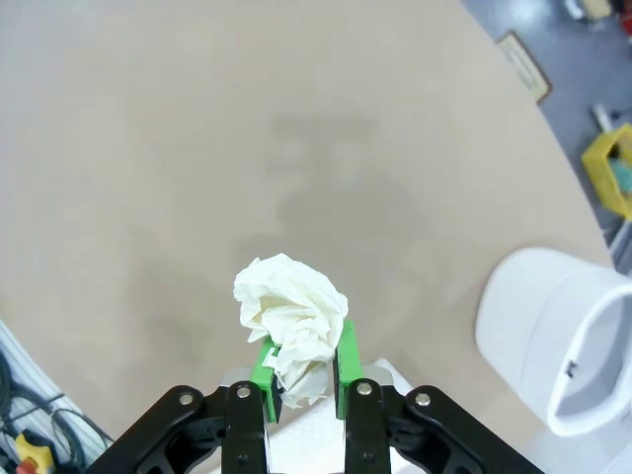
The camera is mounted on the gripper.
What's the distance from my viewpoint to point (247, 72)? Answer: The depth is 271 millimetres.
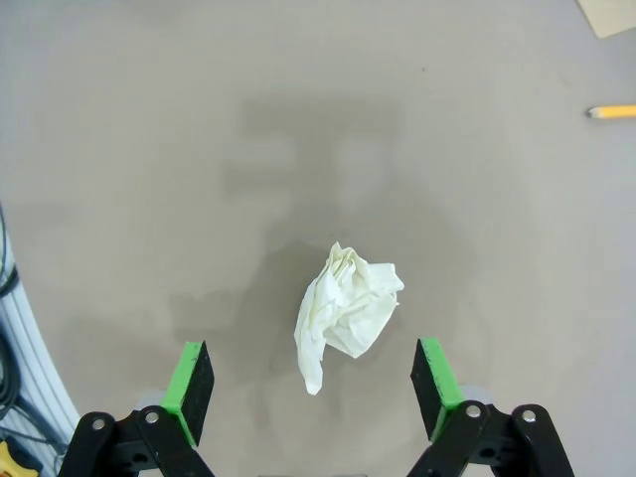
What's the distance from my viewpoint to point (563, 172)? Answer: The depth is 174 millimetres.
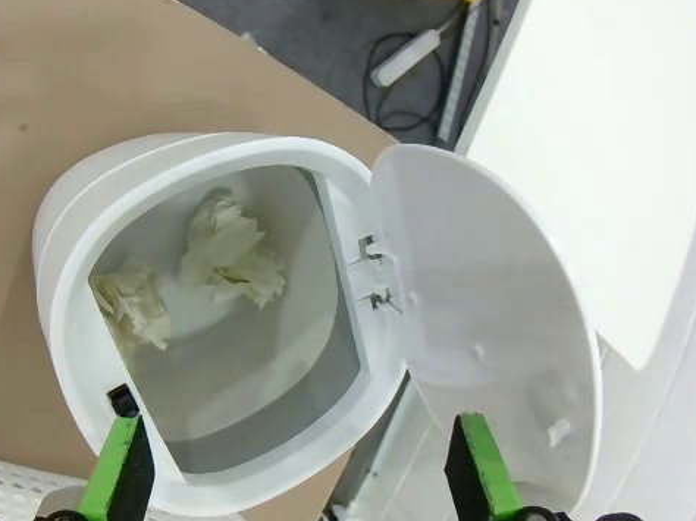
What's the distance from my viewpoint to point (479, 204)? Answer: The depth is 122 millimetres.
